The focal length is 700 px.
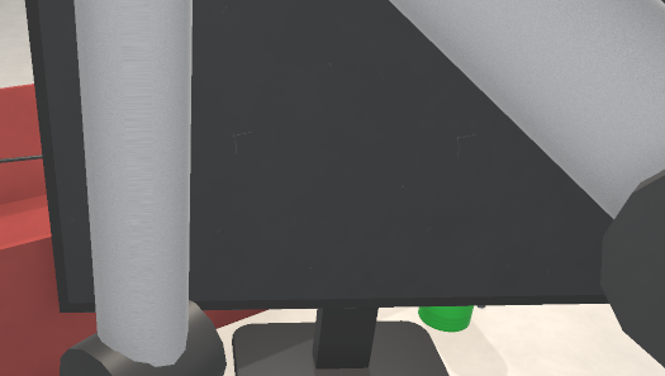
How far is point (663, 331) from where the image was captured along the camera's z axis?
0.239 metres

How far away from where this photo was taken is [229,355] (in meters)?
0.723

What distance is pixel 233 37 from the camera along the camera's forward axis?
0.526 meters

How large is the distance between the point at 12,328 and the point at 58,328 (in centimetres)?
4.5

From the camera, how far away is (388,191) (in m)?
0.613

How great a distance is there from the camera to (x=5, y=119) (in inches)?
35.65

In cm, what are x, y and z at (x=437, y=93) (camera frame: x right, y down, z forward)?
(8.4, -7.6, 58.0)

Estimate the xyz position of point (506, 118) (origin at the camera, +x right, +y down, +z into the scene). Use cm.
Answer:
(14.3, -5.7, 60.2)

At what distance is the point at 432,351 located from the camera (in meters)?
0.753

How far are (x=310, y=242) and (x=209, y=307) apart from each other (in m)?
0.113

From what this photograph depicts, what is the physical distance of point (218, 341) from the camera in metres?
0.484

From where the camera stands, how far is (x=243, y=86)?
1.789ft

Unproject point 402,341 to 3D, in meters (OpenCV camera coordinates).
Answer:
(0.075, 0.167, 0.763)

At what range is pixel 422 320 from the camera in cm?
81.7
